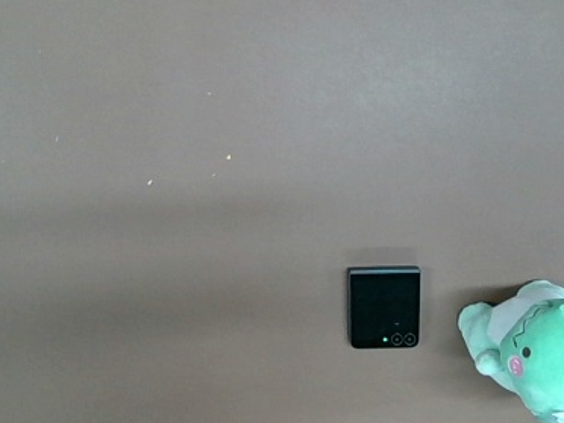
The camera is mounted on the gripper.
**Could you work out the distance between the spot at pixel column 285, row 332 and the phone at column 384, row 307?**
0.105 meters or so.

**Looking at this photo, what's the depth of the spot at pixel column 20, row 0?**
About 0.572 meters from the camera.

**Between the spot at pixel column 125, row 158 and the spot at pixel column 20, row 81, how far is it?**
Just about 0.122 meters.

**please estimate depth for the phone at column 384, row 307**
Estimated at 0.577 meters.

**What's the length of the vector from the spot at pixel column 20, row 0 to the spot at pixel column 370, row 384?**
Around 0.508 meters, point to point.

